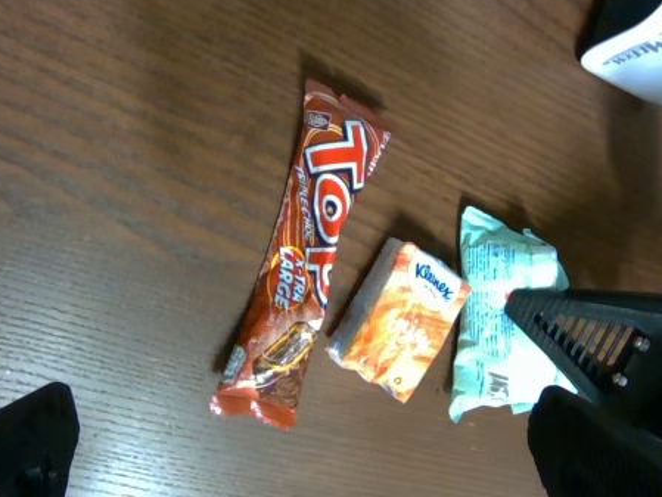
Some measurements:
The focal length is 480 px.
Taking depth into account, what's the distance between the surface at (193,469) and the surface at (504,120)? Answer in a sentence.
distance from the surface at (193,469) to the surface at (504,120) is roughly 27.0 cm
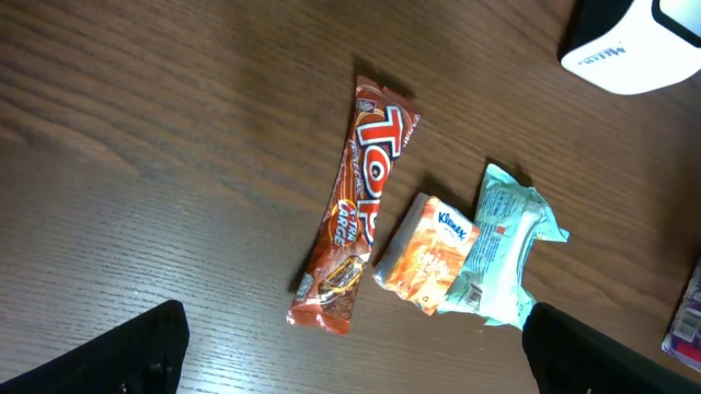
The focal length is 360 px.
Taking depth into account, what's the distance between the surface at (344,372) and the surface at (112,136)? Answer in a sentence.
distance from the surface at (344,372) to the surface at (112,136) is roughly 23.2 cm
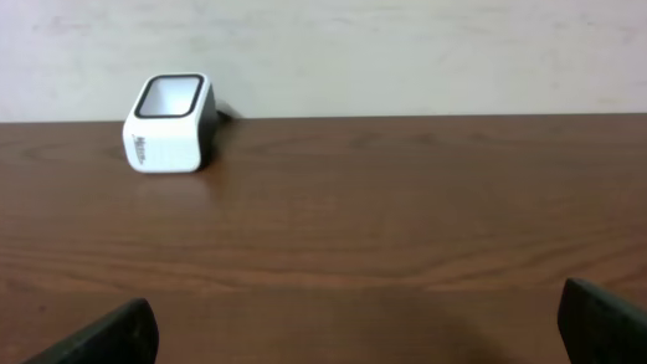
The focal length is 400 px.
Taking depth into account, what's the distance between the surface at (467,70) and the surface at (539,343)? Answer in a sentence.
distance from the surface at (467,70) to the surface at (539,343) is roughly 39.6 cm
